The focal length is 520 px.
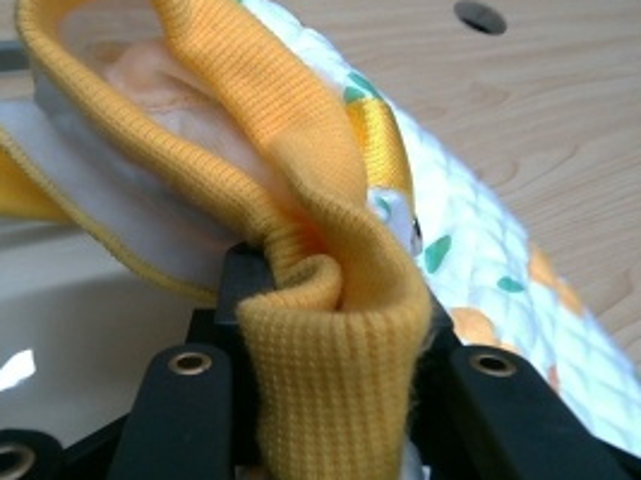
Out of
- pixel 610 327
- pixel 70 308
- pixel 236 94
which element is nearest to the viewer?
pixel 236 94

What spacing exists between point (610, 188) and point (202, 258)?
358 millimetres

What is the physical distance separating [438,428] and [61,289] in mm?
196

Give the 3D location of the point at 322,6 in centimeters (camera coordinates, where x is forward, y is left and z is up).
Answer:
(41.5, -0.1, 18.3)

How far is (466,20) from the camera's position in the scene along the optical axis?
1.535ft

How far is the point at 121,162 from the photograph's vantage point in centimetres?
10.3

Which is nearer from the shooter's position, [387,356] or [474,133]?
[387,356]

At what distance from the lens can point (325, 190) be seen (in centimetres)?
8.7

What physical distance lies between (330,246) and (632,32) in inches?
22.45

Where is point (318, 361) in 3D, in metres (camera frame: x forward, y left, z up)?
(0.067, 0.000, -0.016)

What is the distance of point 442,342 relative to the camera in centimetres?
8.3

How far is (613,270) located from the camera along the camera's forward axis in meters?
0.342

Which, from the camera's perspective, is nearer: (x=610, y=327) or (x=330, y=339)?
(x=330, y=339)

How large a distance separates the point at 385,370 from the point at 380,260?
0.74 inches

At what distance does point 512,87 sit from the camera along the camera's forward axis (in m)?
0.425

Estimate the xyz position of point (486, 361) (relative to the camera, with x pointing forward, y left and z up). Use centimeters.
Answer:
(7.8, -2.4, -1.8)

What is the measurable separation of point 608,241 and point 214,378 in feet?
1.144

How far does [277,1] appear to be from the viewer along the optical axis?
1.316ft

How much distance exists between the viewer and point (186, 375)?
6.8 centimetres

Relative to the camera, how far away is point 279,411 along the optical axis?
71mm

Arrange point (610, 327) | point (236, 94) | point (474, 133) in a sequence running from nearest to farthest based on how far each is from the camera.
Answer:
point (236, 94) < point (610, 327) < point (474, 133)

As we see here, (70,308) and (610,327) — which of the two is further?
(610,327)
